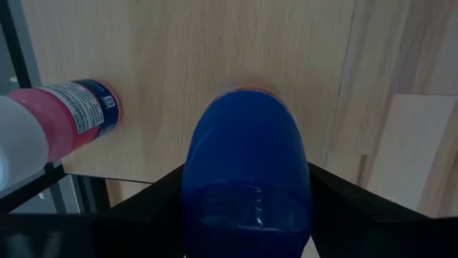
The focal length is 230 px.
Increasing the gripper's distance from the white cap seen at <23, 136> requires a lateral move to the right.
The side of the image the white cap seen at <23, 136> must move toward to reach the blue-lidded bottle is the right.
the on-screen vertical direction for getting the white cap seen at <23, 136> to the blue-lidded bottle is down
